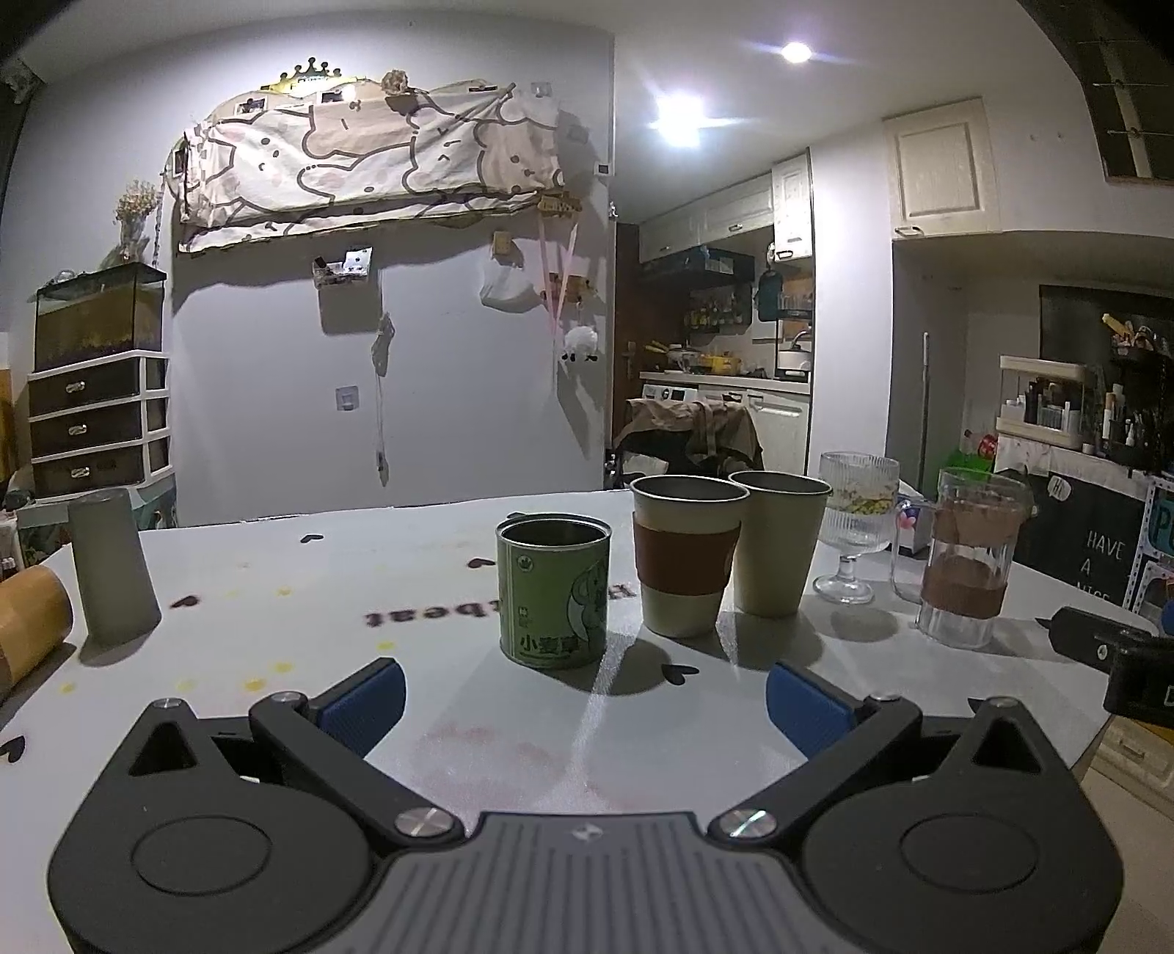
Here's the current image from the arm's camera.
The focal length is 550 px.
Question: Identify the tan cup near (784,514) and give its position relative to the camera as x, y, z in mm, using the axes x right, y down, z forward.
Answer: 140, -16, 369

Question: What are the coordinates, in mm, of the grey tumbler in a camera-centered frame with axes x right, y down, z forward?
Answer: -360, 52, 308

